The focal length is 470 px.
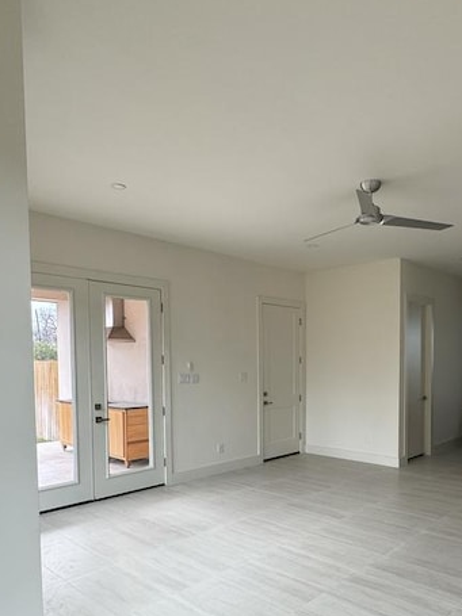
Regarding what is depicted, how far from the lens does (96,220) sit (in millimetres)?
4922

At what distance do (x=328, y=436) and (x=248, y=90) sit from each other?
5261 mm

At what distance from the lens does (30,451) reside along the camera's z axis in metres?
1.74

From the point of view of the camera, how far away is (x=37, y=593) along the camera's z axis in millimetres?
1675

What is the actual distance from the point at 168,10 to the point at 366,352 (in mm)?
5016

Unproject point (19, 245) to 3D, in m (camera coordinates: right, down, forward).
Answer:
(-0.72, -0.19, 1.79)

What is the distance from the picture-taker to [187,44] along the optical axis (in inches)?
89.0

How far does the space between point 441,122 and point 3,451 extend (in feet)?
9.01

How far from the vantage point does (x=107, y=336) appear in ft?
16.5

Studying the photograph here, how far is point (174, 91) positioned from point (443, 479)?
4.86m

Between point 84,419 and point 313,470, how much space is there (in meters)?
2.92

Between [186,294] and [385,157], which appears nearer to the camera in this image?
[385,157]

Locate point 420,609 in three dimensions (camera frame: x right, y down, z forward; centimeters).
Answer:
(108, 173, 232)

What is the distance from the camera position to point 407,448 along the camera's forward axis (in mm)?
6006

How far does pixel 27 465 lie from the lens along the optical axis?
5.62 feet

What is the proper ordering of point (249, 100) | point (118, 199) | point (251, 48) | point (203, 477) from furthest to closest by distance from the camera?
point (203, 477) → point (118, 199) → point (249, 100) → point (251, 48)

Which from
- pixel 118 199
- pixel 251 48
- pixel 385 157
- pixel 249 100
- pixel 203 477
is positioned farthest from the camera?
pixel 203 477

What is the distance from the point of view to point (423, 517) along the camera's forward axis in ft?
12.6

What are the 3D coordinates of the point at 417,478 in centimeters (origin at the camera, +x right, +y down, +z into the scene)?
(227, 208, 517)

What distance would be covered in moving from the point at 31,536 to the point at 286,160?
8.94ft

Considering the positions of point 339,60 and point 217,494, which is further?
point 217,494

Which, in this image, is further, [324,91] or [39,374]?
[39,374]

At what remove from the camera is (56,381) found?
4866mm
